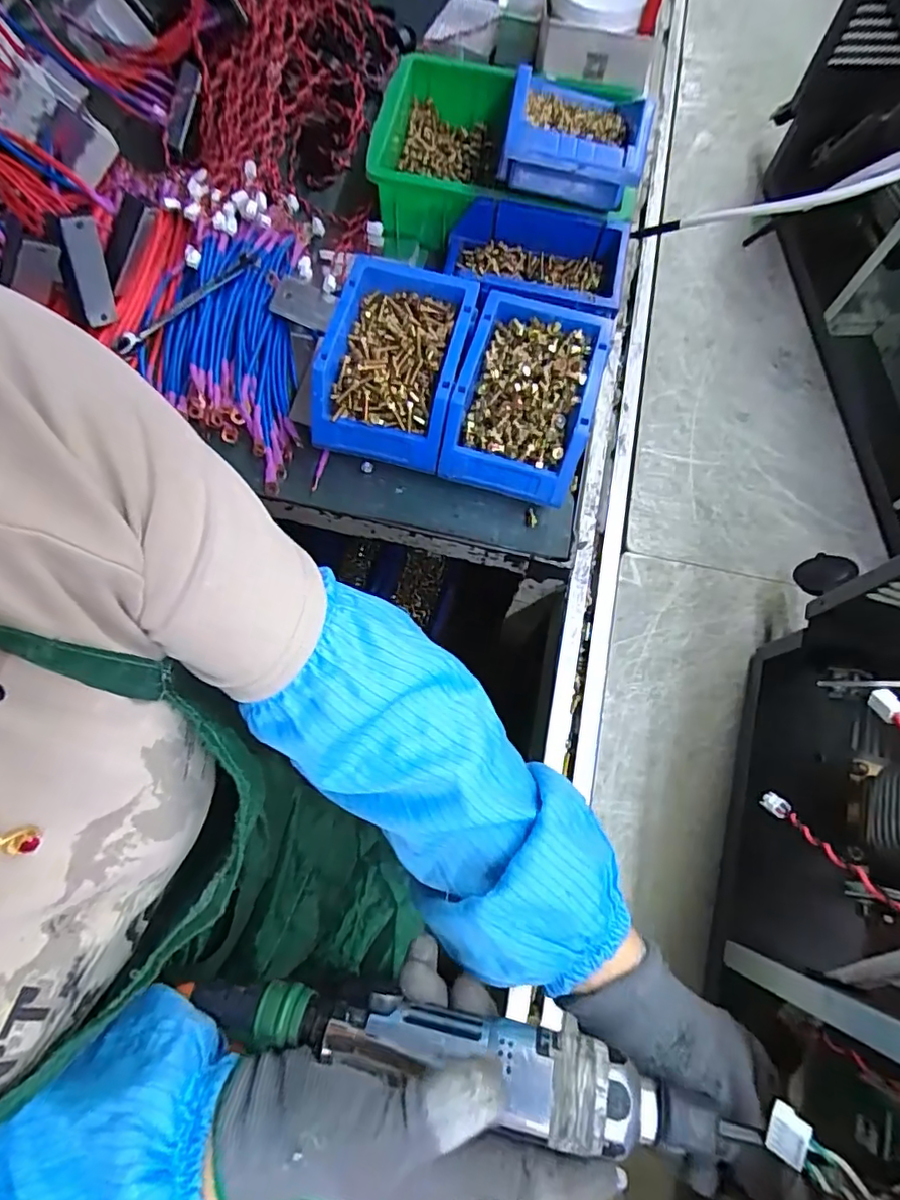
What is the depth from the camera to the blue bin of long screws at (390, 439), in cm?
47.9
